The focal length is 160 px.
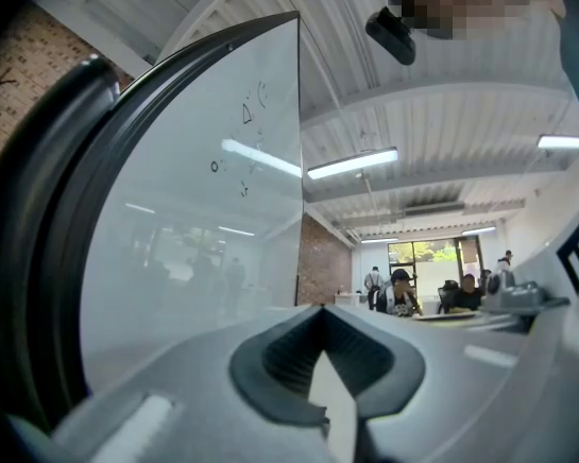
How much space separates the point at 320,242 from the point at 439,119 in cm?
256.2

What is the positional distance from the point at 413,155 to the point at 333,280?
2.630 metres

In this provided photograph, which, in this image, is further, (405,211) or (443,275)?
(443,275)

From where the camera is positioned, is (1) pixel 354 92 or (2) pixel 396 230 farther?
(2) pixel 396 230

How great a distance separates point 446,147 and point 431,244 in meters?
3.070

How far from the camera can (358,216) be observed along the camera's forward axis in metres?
3.332

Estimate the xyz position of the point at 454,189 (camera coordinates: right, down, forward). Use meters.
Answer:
(2.789, -0.717, 1.850)

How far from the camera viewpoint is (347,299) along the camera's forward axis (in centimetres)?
287.6

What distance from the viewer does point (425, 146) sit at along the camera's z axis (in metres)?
1.374

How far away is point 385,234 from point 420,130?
2.974 meters

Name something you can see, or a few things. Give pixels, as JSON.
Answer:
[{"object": "board", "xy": [191, 234]}]

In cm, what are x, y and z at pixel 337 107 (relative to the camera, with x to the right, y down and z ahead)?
(38.5, -107.4, 112.6)

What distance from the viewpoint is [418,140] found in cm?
134.6

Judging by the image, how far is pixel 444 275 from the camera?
2914 millimetres

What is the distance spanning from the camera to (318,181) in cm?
248.2

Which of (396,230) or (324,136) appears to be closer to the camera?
(324,136)

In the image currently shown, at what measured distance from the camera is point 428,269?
3.183 meters

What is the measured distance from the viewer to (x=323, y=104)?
128.1 cm
